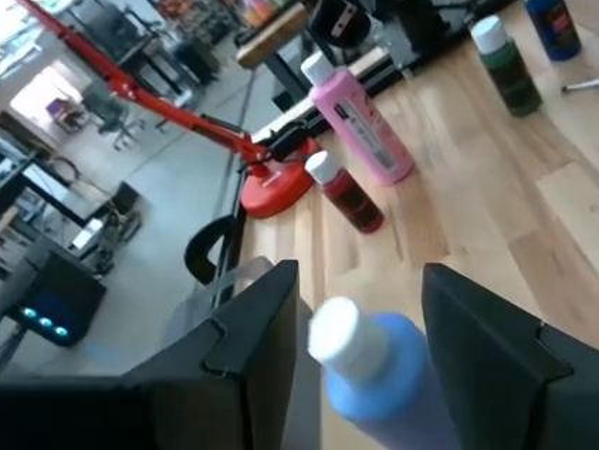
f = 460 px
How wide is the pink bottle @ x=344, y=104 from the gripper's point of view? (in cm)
approximately 4.5 centimetres

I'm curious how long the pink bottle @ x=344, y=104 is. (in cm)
approximately 16.4 centimetres

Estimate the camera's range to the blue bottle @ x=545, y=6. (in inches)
approximately 17.6 inches

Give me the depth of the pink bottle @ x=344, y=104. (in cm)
approximately 46.3 centimetres

